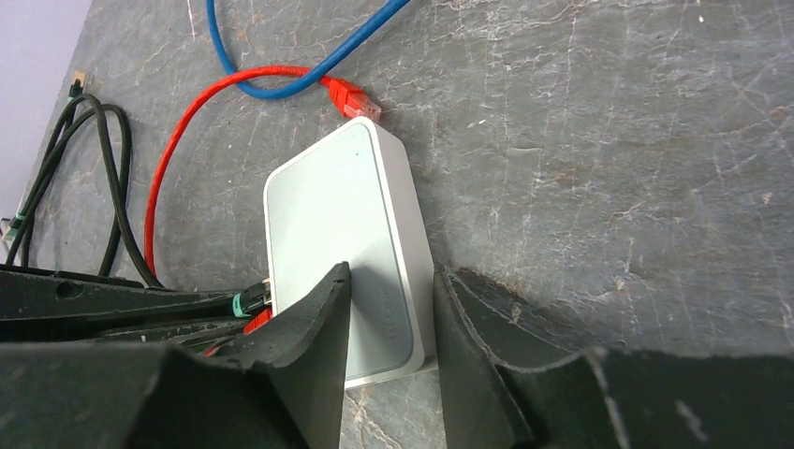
Centering the tool tip on the red plug near (351,100) calls for a sideways translation of 1.9 cm left.
Projected onto the approach axis, the distance from the fingertips to the red plug near (351,100) comes to 8.4 cm.
